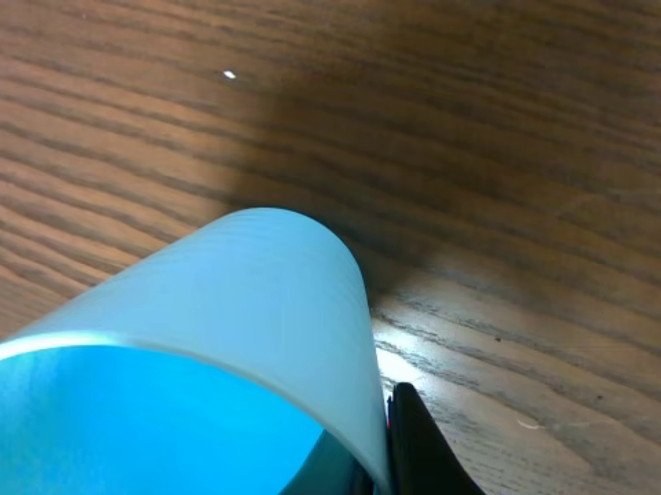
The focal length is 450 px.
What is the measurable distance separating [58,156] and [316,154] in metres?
0.095

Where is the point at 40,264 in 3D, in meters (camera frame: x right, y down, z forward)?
(-0.109, 0.007, 0.178)

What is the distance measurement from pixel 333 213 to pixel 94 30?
100 mm

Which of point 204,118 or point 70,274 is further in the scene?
point 70,274

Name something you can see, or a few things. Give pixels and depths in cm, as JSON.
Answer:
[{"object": "light blue cup", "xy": [233, 316], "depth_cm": 7.5}]

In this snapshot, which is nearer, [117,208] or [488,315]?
[488,315]

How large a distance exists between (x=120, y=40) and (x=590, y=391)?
0.191 m

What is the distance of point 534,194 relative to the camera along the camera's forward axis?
129 mm

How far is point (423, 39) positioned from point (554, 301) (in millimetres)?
89

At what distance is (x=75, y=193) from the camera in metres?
0.169

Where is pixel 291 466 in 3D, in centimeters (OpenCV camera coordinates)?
(-1.0, 6.0, 12.2)

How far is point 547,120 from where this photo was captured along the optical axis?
0.124 meters

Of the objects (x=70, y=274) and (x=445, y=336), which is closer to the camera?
(x=445, y=336)

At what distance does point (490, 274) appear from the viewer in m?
0.136

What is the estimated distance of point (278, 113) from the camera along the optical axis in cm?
14.4

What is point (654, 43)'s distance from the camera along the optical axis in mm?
113

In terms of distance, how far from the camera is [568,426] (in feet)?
0.456

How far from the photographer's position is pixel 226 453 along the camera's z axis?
12.5 centimetres
